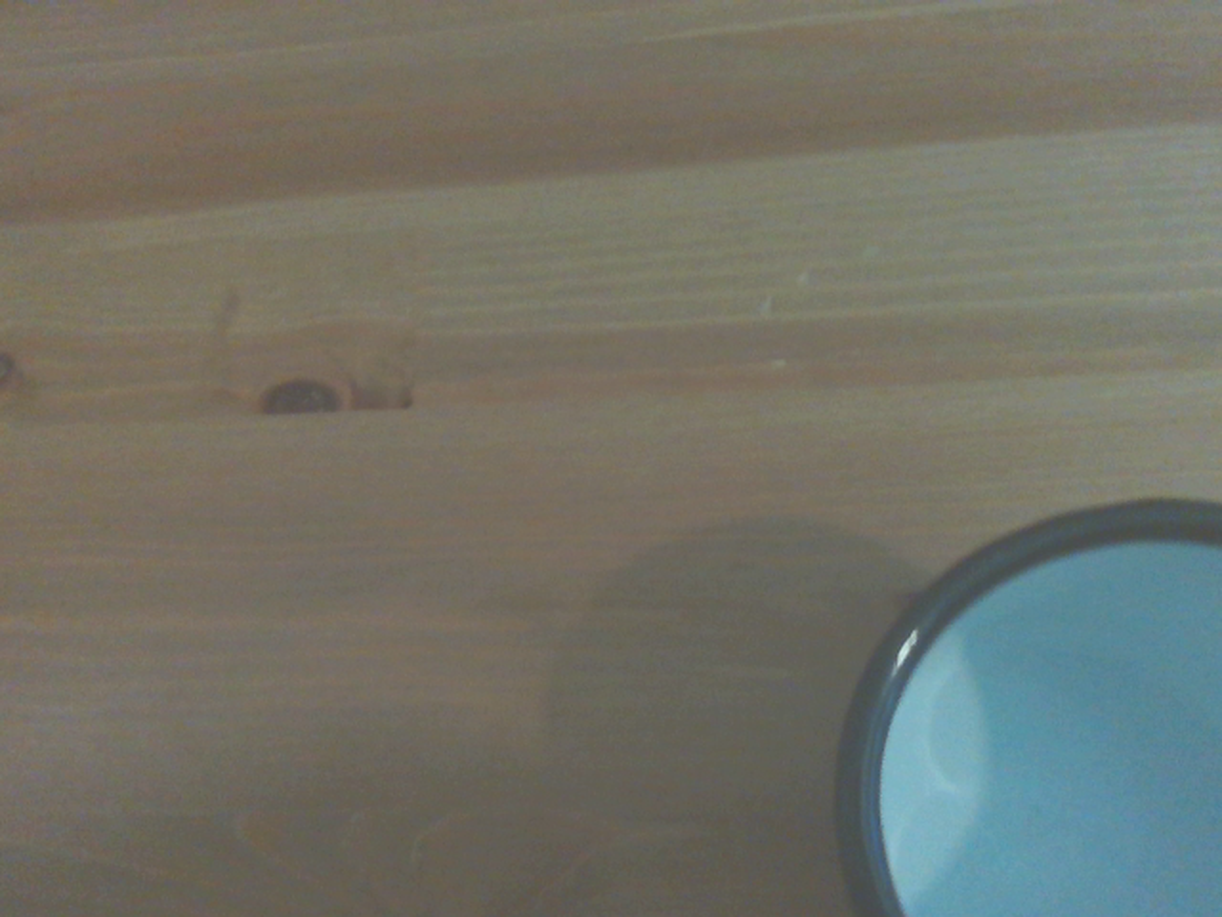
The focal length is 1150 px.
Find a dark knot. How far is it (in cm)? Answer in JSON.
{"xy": [302, 396], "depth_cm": 27.0}
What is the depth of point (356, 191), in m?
0.282
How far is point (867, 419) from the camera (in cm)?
24.9
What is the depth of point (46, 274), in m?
0.289
